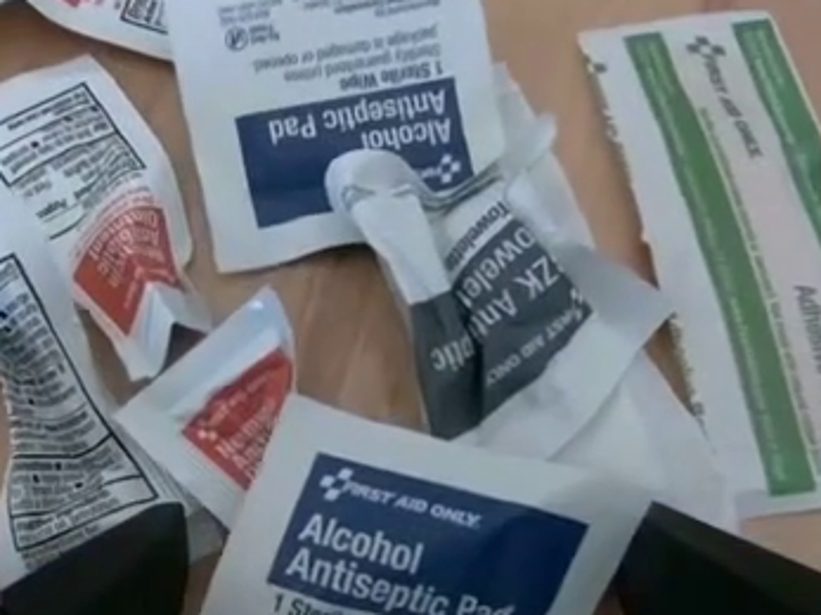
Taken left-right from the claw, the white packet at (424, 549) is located 0.3 cm to the right.
